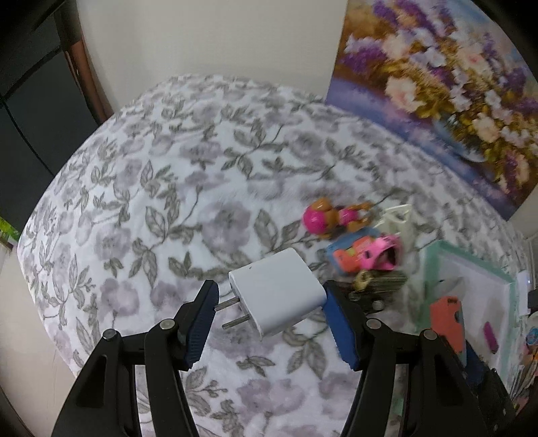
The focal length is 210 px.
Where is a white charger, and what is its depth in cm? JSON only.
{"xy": [277, 290], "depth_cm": 10.4}
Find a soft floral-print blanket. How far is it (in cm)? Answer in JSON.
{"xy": [198, 181], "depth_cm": 26.4}
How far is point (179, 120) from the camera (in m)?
0.34
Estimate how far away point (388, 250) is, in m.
0.20
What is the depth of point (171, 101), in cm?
37.9
